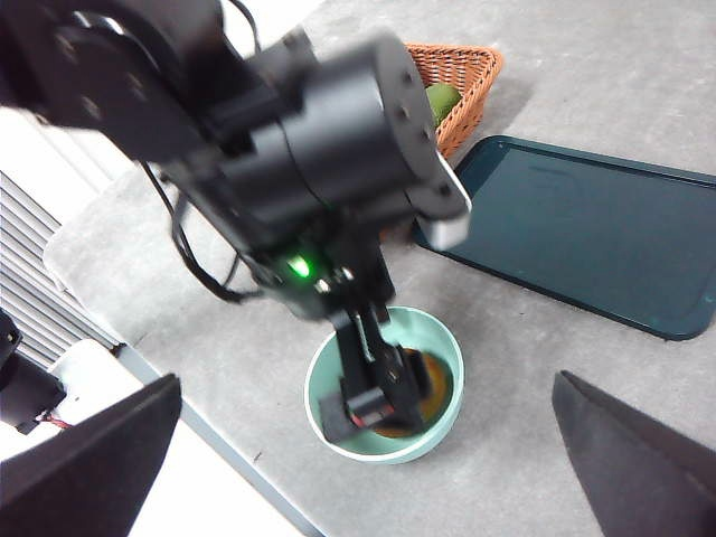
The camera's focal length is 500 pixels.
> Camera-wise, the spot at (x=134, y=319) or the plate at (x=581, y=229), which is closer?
The plate at (x=581, y=229)
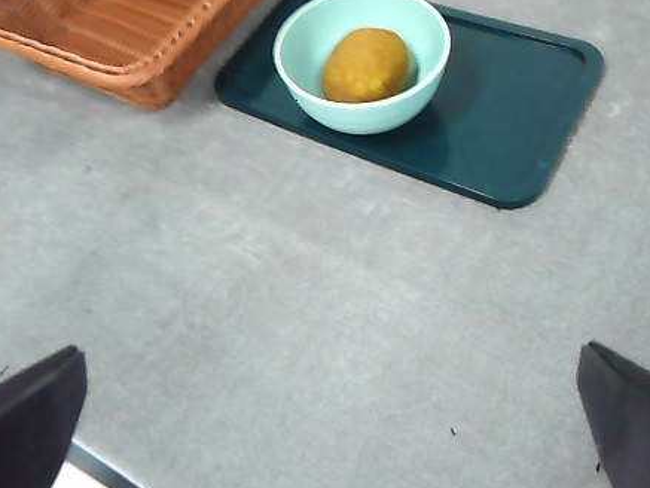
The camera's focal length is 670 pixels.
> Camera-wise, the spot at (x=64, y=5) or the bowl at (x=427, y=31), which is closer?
The bowl at (x=427, y=31)
